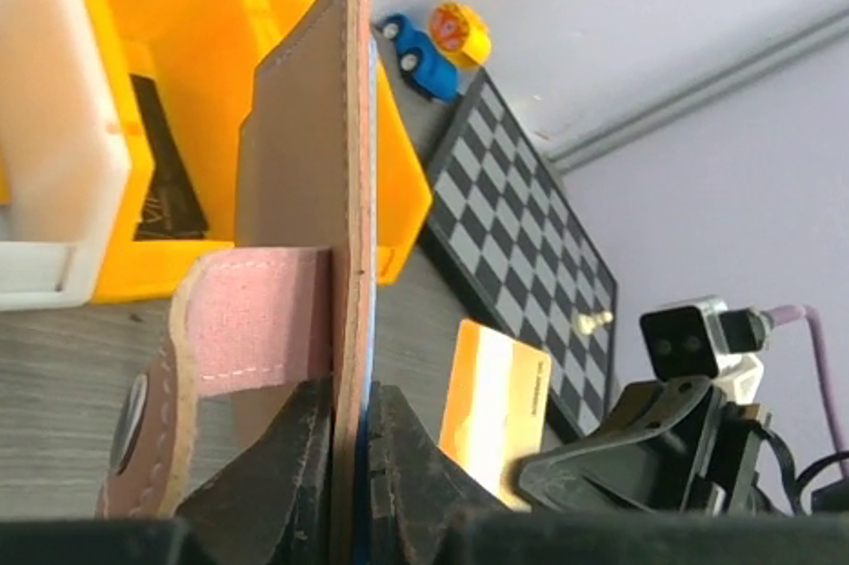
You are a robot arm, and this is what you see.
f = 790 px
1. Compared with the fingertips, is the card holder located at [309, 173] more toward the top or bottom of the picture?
Top.
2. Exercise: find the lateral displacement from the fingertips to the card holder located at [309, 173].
Left 0.5 centimeters.
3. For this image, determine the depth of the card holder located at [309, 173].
13.0 centimeters.
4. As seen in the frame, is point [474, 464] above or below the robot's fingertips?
Below.
